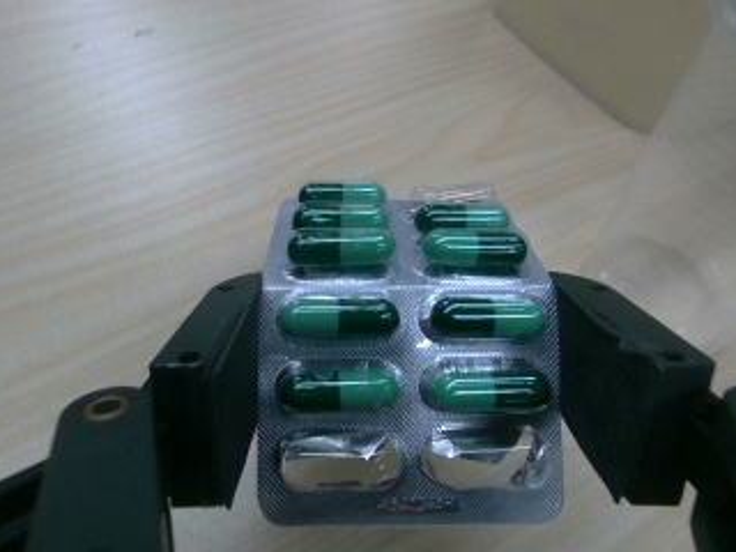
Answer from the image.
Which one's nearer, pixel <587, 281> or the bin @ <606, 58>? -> pixel <587, 281>
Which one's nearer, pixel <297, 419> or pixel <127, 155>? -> pixel <297, 419>
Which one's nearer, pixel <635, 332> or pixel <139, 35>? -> pixel <635, 332>
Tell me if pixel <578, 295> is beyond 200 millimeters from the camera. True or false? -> false
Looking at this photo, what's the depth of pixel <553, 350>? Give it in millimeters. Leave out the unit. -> 91
